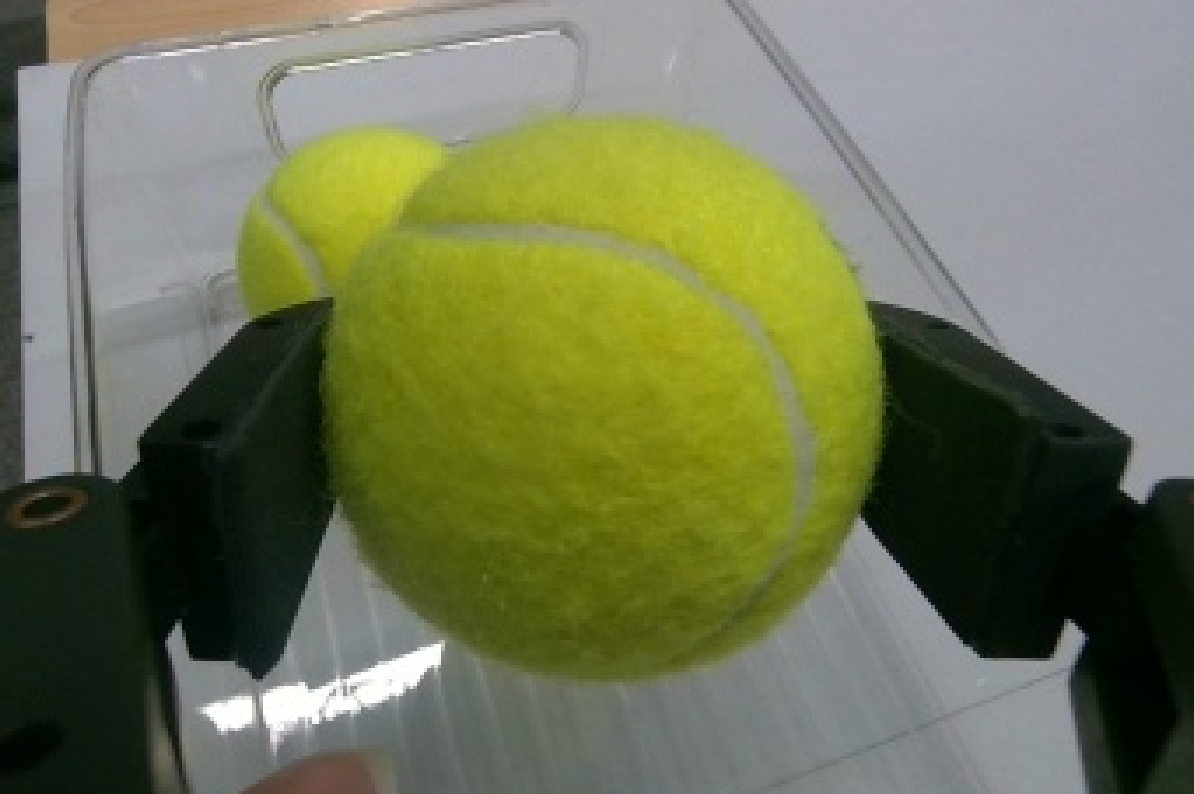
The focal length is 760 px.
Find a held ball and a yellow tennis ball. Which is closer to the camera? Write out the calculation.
Held ball: pixel (327, 201), depth ≈ 16.1 cm
Yellow tennis ball: pixel (604, 397), depth ≈ 7.7 cm
Depths: 7.7 < 16.1
Answer: yellow tennis ball
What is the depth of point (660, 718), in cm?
17.2
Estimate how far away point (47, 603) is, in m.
0.062
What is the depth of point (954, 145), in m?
0.283
